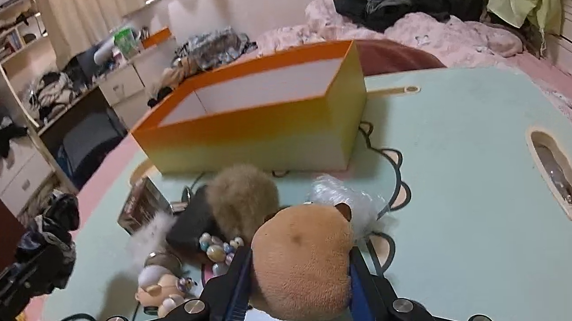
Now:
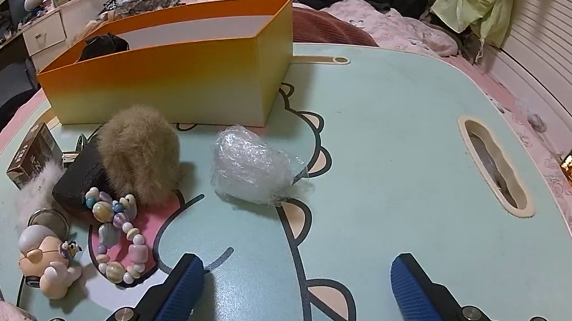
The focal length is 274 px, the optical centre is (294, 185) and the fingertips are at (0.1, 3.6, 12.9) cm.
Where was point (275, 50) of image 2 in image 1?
[348, 92]
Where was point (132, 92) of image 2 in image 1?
[224, 146]
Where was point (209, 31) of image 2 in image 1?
[284, 83]
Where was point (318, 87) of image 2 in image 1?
[394, 120]
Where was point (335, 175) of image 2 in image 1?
[416, 206]
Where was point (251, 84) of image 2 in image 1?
[329, 133]
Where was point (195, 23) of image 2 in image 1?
[270, 74]
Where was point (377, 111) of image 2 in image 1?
[450, 137]
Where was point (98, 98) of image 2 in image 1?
[194, 153]
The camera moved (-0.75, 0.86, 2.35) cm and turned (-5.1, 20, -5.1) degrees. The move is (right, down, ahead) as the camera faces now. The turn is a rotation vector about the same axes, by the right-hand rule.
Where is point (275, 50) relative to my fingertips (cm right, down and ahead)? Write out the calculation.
Match in image 1: (348, 92)
Lens distortion: too large to triangulate
Depth ≈ 18.1 cm
Right of the camera ≈ -1.4 cm
Down from the camera ≈ -9.8 cm
From the fingertips = (right, down, depth) - fingertips = (-1.4, -9.8, 18.1) - (0.1, 3.6, 12.9) = (-1.5, -13.4, 5.2) cm
Between the fingers? no
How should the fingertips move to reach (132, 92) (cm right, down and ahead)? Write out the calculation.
Match in image 1: (224, 146)
Lens distortion: too large to triangulate
Depth ≈ 16.7 cm
Right of the camera ≈ -12.0 cm
Down from the camera ≈ -6.8 cm
From the fingertips = (right, down, depth) - fingertips = (-12.0, -6.8, 16.7) - (0.1, 3.6, 12.9) = (-12.1, -10.4, 3.8) cm
Between the fingers? no
